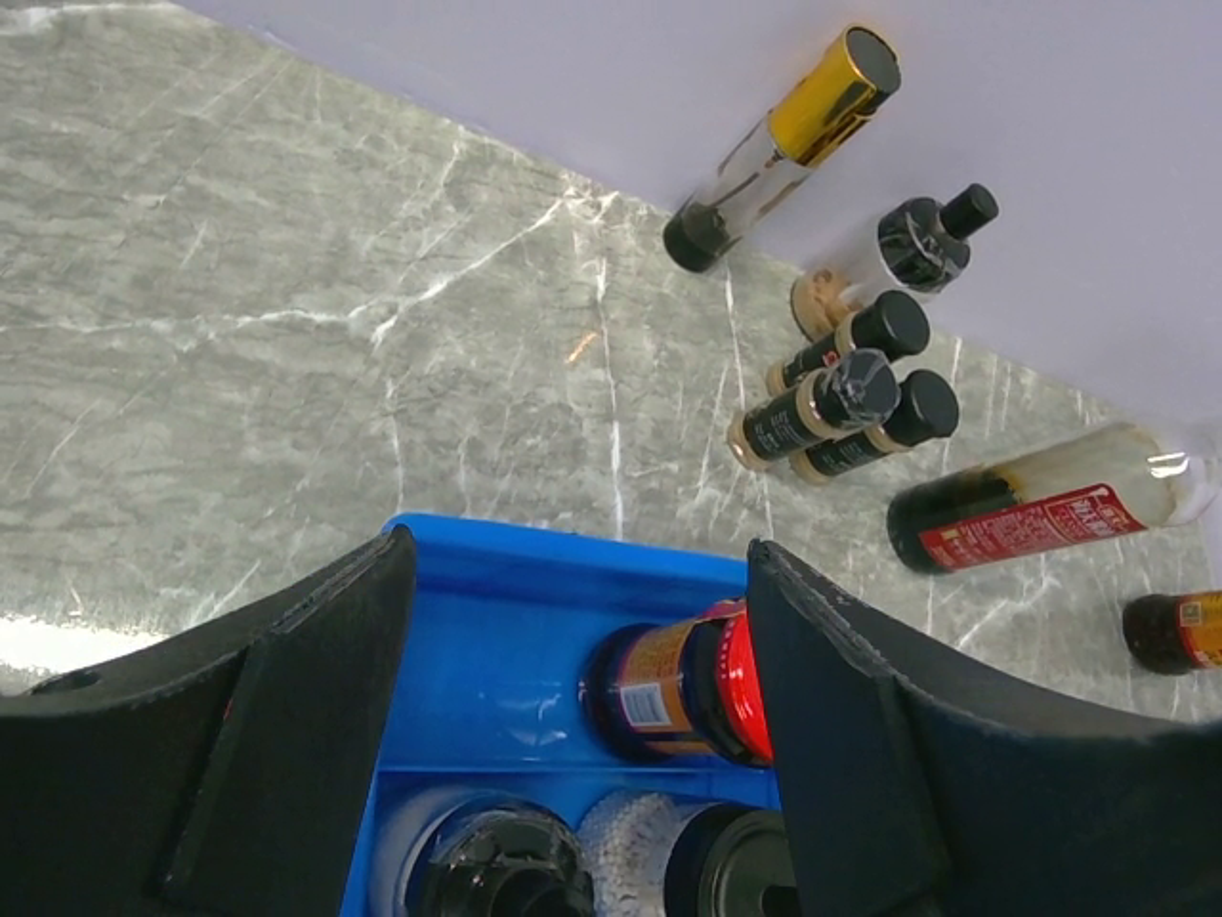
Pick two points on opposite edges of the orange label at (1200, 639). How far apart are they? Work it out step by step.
True span ≈ 5.4 cm
Opposite edges: (1200, 595), (1200, 665)
Span in the image = 665 - 595 = 70 px
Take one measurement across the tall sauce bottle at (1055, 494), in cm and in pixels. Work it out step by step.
True span ≈ 5.7 cm
Opposite edges: (1046, 447), (1066, 544)
Span in the image = √((1066 - 1046)² + (544 - 447)²) = 99 px
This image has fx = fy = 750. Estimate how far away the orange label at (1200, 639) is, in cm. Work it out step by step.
Distance from the camera = focal length × true span / span in the image = 750 × 5.4 / 70 = 57.9 cm
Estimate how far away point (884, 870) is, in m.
0.08
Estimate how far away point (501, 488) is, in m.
0.40
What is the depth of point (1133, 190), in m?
0.47
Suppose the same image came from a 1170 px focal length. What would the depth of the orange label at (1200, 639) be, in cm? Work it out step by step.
Distance from the camera = focal length × true span / span in the image = 1170 × 5.4 / 70 = 90.3 cm
